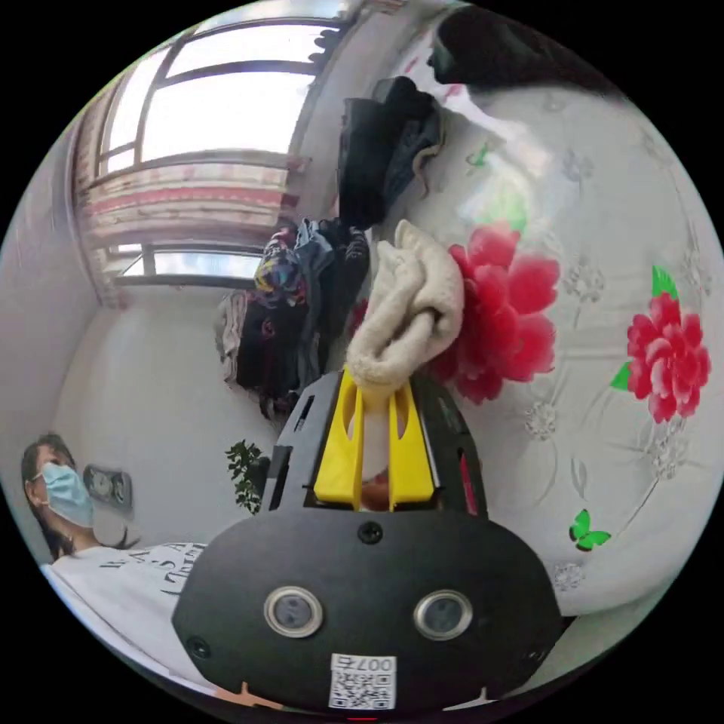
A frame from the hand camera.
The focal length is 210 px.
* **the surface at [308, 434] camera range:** 7.7cm
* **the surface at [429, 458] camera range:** 6.8cm
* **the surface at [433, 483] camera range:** 6.1cm
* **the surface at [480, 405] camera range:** 18.2cm
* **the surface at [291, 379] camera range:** 77.0cm
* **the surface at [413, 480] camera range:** 6.2cm
